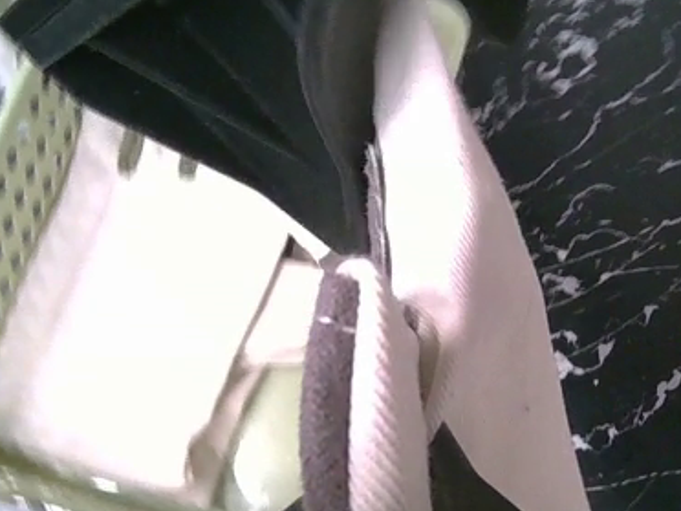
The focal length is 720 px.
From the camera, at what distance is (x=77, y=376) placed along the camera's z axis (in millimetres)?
393

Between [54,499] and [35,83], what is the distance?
0.206 meters

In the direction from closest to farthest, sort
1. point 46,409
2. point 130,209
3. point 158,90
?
point 158,90 → point 46,409 → point 130,209

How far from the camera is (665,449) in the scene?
359 millimetres

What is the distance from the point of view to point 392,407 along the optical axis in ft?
0.282

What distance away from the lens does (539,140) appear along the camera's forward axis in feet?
1.397

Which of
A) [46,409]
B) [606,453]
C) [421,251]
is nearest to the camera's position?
[421,251]

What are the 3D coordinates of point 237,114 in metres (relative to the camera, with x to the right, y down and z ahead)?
(-0.019, -0.027, 0.144)

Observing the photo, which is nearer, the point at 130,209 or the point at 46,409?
the point at 46,409

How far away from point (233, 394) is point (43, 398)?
0.101 meters

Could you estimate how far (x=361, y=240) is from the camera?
0.166 meters

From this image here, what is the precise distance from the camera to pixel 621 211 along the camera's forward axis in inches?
15.93

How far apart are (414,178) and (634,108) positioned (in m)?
0.337

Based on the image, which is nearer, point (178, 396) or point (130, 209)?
point (178, 396)

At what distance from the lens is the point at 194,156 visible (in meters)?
0.163

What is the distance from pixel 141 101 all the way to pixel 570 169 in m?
0.316

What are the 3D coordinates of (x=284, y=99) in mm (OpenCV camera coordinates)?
(-10, -28, 139)

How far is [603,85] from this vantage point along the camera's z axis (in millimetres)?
432

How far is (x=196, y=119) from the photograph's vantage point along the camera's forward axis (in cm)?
16.0

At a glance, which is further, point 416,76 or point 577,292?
point 577,292

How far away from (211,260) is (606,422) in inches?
9.09

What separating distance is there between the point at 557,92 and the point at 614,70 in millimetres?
38

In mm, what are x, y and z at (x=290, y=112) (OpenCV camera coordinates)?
(-9, -27, 141)
